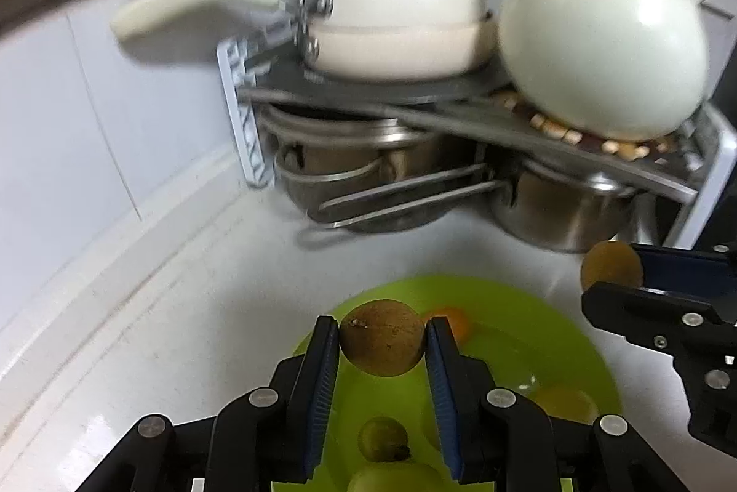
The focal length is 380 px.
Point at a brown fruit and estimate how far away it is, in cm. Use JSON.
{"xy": [384, 330], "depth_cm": 11.3}
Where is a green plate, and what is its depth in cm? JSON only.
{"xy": [531, 347], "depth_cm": 23.8}
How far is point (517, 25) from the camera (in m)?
0.20
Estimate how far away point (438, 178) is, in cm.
29.4
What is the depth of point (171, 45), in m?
0.26
